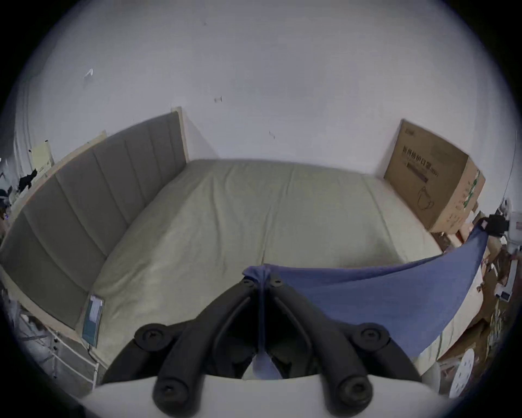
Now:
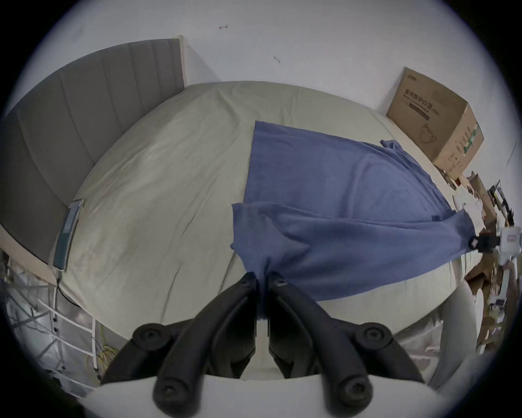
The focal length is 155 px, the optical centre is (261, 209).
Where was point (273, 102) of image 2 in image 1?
[260, 207]
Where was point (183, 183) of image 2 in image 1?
[178, 315]
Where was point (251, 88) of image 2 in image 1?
[244, 175]
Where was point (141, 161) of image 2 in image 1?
[146, 281]
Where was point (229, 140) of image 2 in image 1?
[211, 275]
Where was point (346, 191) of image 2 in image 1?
hidden
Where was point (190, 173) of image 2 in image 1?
[182, 307]
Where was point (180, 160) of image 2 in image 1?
[174, 292]
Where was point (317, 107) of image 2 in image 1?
[304, 205]
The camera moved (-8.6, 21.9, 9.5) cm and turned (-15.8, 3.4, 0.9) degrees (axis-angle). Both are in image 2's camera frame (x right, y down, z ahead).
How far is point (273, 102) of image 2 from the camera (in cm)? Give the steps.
Same point in image 1: (260, 207)
Lens distortion: too large to triangulate
Depth by eye ≈ 48.1 cm
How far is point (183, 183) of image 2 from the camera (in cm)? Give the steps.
Same point in image 1: (178, 315)
Lens distortion: too large to triangulate
Depth by eye ≈ 23.5 cm
